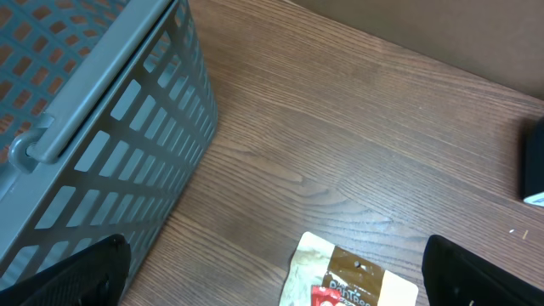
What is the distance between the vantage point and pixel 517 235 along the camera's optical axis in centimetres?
35.6

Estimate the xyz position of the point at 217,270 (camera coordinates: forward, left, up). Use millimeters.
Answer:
(364, 73, -155)

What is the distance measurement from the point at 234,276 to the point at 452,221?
299 millimetres

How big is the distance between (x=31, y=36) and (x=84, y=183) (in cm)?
25.6

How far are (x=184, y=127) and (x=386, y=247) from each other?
29.4 cm

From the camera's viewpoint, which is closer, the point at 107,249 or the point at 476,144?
the point at 107,249

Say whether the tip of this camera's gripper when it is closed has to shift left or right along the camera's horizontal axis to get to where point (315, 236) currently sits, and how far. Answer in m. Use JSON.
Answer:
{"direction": "right", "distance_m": 0.058}

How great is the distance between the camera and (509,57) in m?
0.369

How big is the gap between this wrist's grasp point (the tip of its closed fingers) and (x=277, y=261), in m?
0.289

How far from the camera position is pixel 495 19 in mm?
337

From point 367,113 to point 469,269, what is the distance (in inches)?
14.19

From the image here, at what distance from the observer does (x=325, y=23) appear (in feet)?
1.488

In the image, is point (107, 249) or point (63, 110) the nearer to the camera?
point (107, 249)

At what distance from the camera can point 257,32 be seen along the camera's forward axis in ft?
1.492

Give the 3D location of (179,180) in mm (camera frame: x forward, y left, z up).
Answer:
(348, 117, -34)

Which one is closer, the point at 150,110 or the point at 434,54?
the point at 150,110

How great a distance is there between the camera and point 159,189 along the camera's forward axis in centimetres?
30.0

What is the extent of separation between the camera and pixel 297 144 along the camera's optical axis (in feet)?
1.319

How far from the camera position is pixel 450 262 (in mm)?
78

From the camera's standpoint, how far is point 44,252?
170 millimetres

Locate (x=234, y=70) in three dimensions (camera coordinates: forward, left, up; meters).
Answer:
(0.439, 0.061, 0.132)

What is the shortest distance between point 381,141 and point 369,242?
14.2cm

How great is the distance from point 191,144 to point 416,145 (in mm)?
308

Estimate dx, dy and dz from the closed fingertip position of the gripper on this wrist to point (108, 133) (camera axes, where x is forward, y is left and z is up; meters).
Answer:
(0.087, 0.108, 0.047)

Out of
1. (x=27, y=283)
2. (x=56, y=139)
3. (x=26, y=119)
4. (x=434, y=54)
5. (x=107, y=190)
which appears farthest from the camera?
(x=434, y=54)

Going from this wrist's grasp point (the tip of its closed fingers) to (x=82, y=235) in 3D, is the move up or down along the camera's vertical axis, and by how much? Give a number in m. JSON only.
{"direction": "down", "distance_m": 0.028}

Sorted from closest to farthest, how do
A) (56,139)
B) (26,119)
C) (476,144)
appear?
(56,139) < (26,119) < (476,144)
